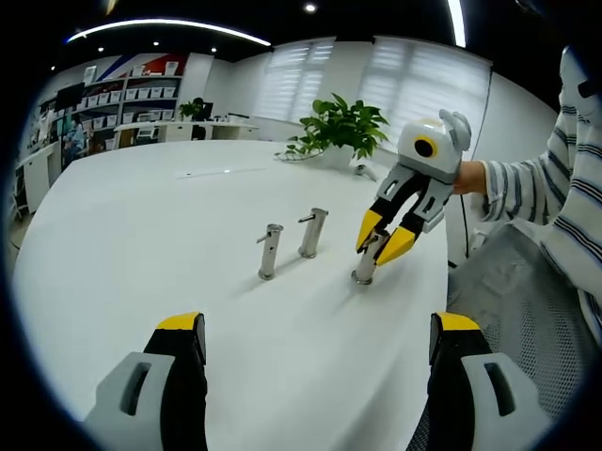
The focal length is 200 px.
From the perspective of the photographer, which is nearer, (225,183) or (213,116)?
(225,183)

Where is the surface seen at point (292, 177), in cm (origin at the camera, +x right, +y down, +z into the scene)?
(-6.8, -16.0, 58.7)

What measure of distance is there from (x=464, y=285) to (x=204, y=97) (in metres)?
5.604

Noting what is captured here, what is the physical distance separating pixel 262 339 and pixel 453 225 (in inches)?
96.82

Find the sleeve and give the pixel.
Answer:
(564, 188)

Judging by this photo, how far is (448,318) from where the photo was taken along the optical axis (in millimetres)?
86

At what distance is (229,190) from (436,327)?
41.4 centimetres

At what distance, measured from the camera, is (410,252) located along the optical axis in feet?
1.181

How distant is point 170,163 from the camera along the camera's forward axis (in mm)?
455

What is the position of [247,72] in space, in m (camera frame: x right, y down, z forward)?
(-1.534, -3.621, 3.337)

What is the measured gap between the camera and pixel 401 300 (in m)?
0.232

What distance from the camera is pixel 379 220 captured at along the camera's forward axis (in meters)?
0.207

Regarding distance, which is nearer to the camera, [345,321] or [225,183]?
[345,321]

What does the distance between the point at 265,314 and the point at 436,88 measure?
9.051ft

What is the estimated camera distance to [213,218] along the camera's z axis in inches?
11.08

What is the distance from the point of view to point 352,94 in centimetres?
227.8

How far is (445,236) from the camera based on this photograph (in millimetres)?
526

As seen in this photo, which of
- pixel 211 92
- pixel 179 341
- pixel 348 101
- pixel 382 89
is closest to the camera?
pixel 179 341
